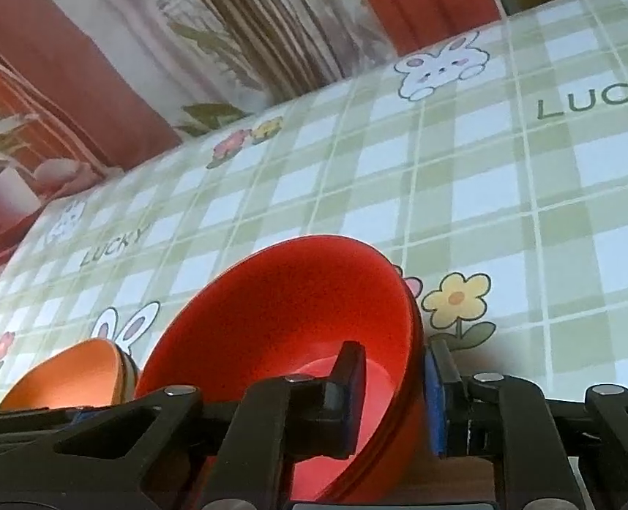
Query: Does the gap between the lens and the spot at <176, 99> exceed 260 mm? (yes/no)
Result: Yes
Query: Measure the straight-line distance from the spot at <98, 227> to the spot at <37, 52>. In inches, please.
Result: I get 8.9 in.
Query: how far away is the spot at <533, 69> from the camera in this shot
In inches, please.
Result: That's 12.7 in.
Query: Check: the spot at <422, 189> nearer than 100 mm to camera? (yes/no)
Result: No
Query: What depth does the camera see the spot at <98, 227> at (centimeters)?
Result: I'd say 54.4 cm.
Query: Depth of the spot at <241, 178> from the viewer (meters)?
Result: Approximately 0.437 m.
